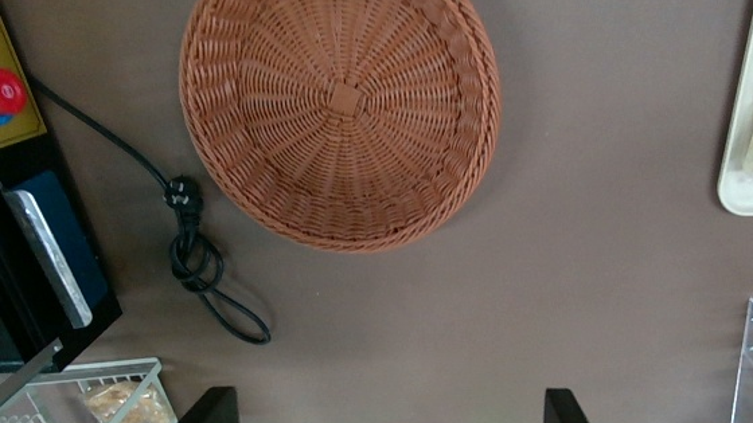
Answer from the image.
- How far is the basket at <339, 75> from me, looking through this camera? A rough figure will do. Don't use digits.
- Four hundred ninety-three millimetres.
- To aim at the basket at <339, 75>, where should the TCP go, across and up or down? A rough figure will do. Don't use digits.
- Left seventy-five millimetres, then up one hundred forty-one millimetres.
